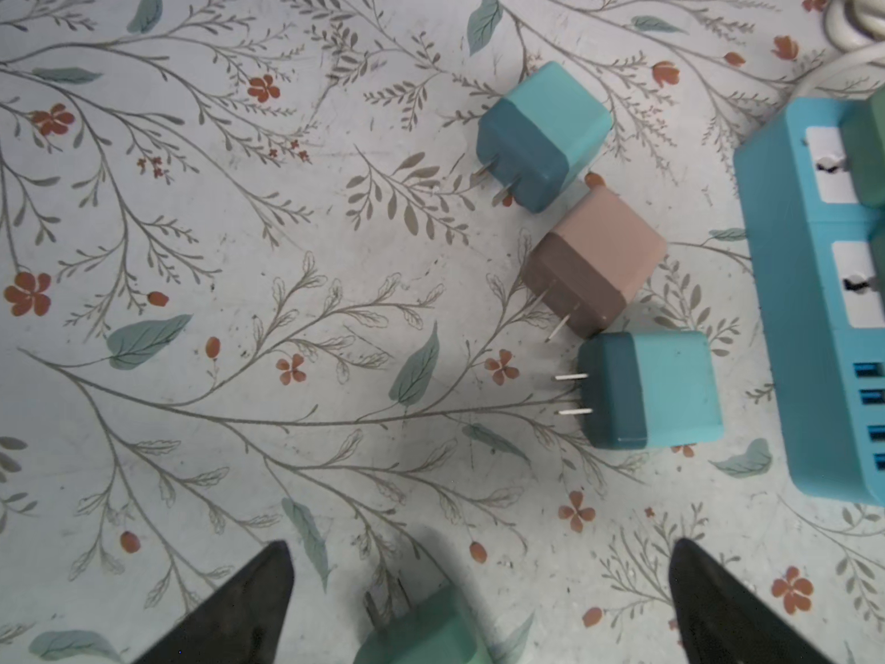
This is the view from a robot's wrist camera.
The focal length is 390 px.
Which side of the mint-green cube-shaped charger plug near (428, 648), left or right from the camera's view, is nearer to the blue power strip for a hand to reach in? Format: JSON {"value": "right"}
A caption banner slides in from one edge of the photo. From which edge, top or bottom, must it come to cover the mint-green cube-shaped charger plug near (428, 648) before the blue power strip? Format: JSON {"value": "bottom"}
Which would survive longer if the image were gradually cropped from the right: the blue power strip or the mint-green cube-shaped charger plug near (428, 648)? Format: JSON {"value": "the mint-green cube-shaped charger plug"}
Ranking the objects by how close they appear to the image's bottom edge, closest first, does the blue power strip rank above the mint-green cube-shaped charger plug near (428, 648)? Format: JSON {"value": "no"}
